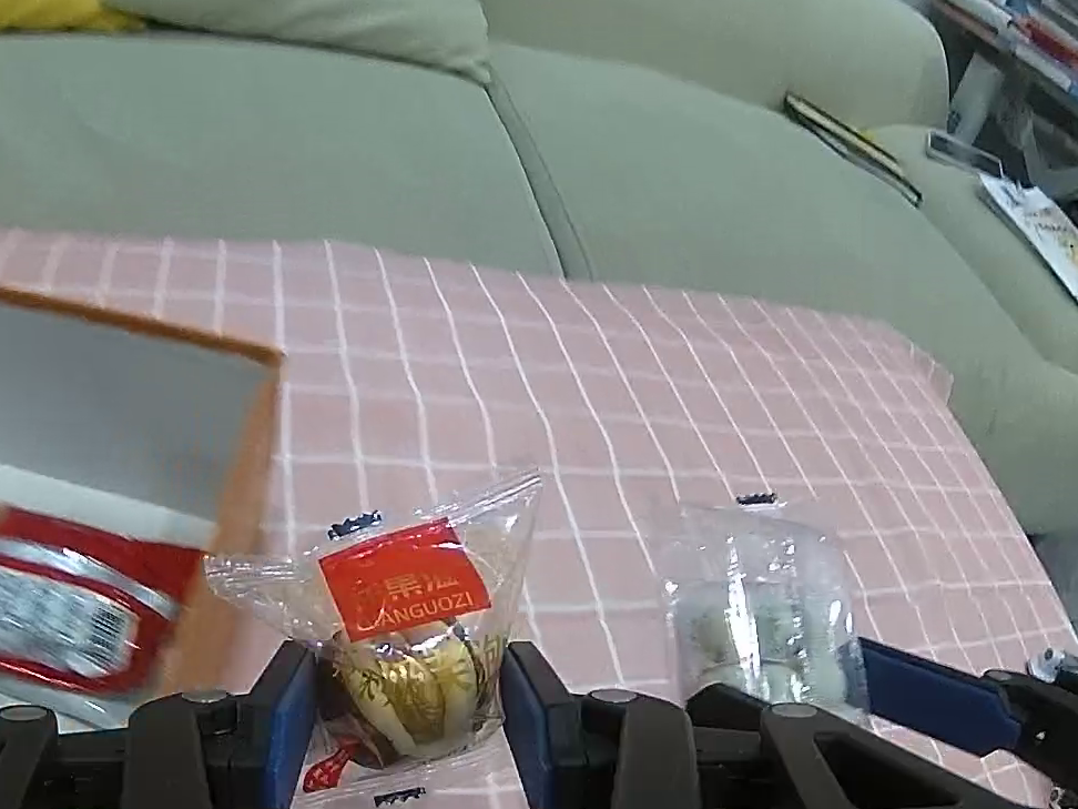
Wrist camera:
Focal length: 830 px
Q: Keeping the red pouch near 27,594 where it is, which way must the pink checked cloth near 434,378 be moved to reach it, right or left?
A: left
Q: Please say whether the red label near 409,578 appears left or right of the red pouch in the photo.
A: right
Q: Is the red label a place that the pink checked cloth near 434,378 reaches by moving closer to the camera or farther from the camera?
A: closer
